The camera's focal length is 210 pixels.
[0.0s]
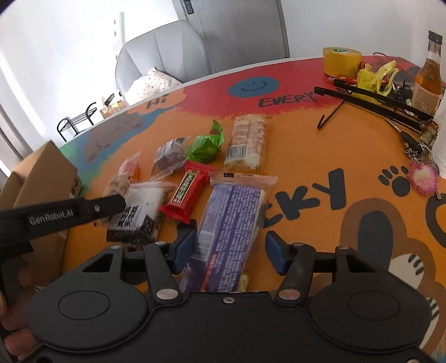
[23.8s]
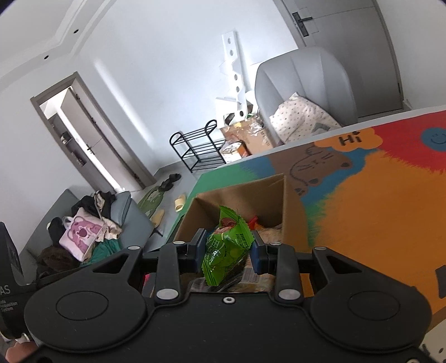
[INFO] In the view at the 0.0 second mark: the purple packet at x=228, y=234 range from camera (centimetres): 13
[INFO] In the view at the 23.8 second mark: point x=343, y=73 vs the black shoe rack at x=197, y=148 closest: point x=343, y=73
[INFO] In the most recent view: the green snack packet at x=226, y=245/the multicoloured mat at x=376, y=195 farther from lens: multicoloured mat
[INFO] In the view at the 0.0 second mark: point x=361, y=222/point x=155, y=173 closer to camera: point x=361, y=222
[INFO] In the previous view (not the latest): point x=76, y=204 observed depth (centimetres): 11
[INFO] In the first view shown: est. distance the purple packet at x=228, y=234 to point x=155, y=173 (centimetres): 14
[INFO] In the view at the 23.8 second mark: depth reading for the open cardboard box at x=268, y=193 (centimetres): 29
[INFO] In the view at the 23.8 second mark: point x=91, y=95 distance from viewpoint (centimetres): 216
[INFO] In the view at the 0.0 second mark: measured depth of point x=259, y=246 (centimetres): 16
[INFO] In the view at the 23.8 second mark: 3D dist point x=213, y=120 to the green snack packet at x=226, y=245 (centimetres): 194
